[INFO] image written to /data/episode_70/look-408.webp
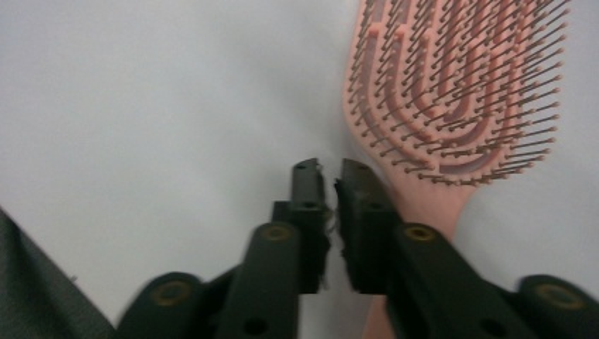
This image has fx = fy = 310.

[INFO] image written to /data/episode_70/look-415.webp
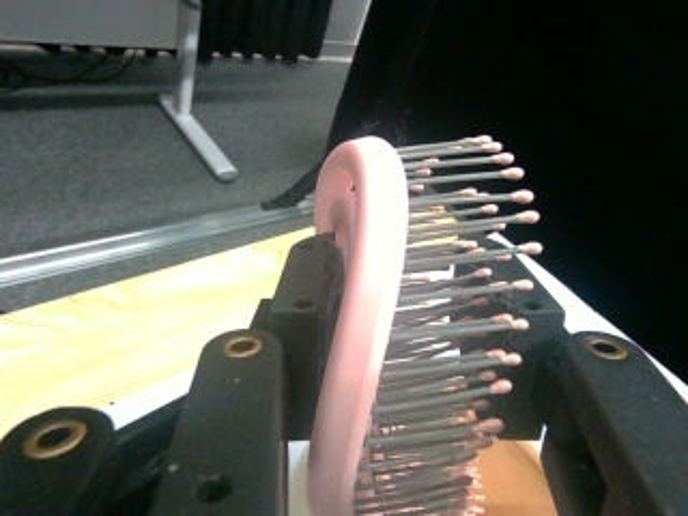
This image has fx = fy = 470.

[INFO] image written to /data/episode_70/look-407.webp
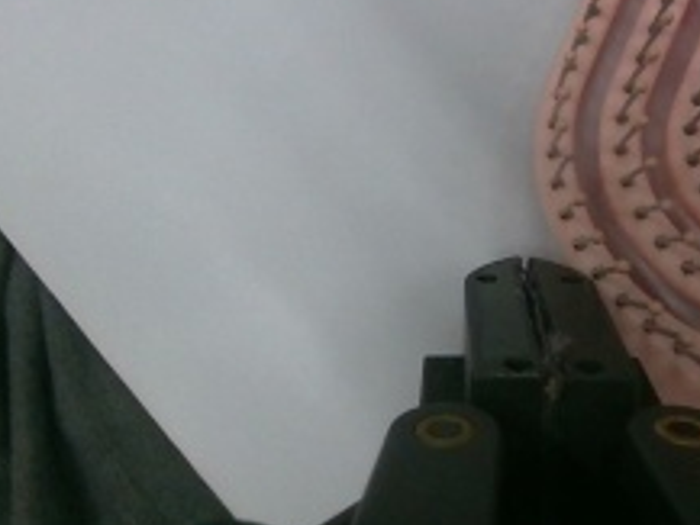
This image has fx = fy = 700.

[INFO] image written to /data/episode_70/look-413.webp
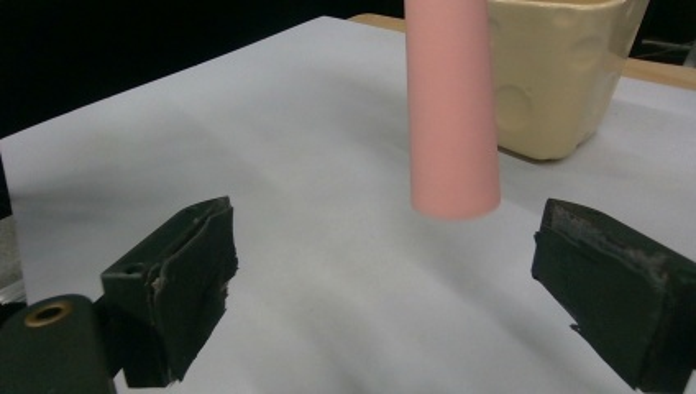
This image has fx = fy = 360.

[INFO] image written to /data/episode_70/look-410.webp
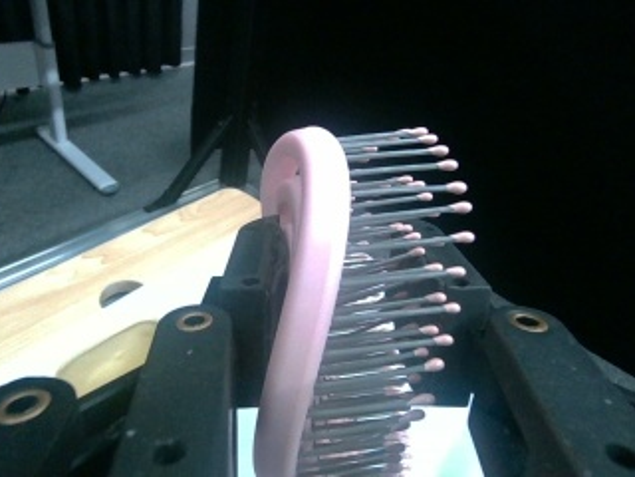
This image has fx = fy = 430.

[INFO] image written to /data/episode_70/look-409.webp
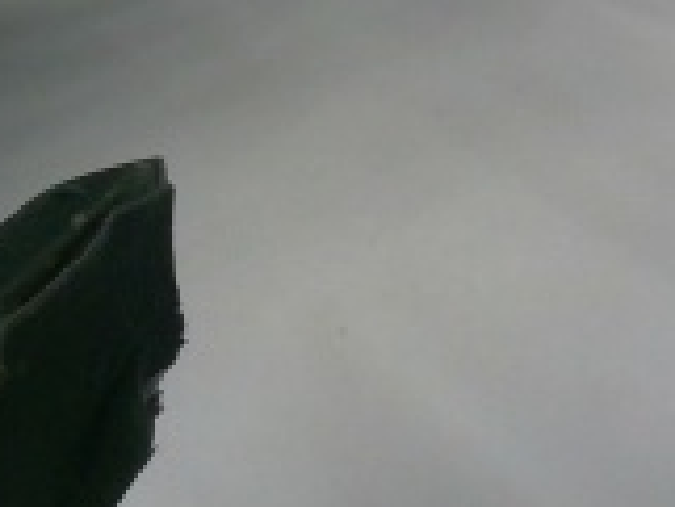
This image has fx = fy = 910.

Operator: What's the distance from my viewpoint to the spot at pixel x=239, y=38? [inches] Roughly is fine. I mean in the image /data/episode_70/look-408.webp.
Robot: Approximately 5 inches.
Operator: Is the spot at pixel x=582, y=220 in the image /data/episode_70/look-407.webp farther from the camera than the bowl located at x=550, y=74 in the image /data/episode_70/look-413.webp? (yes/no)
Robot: No.
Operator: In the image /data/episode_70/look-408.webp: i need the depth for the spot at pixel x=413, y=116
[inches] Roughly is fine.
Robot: Approximately 4 inches.
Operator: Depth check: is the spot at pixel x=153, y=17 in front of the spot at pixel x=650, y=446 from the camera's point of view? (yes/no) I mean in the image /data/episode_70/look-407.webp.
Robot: No.
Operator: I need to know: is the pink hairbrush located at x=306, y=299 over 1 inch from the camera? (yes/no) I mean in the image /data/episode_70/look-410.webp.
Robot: Yes.
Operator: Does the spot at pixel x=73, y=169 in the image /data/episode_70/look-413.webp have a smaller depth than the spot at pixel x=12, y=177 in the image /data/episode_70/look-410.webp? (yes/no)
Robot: Yes.
